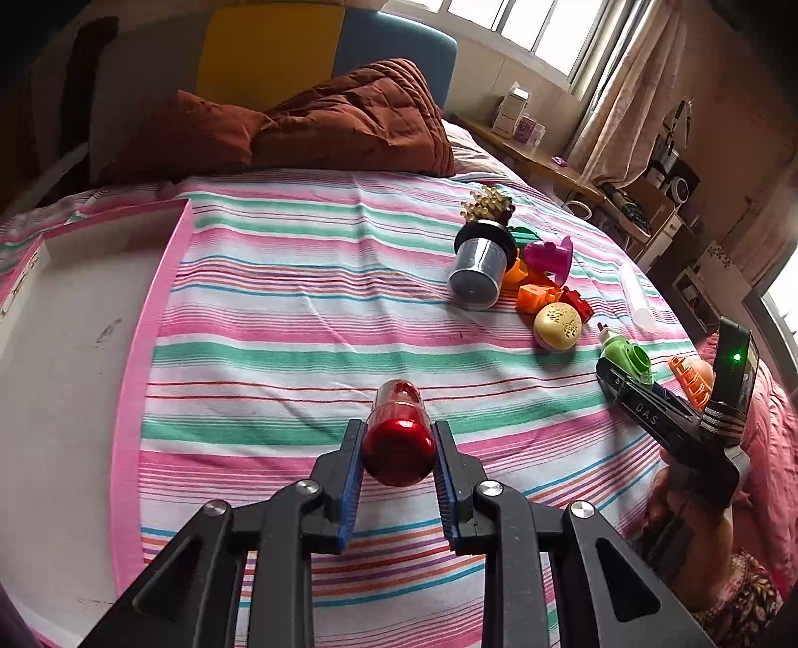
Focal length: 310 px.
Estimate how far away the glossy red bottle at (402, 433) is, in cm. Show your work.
Physical span ≈ 2.2 cm
Endpoints: (365, 433), (431, 433)
Span in the image = 431 - 365 = 66 px
Distance from the camera = focal length · physical span / span in the image = 310 · 2.2 / 66 = 10.3 cm
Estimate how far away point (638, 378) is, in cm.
20.8
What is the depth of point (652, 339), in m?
0.342
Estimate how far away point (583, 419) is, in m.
0.200
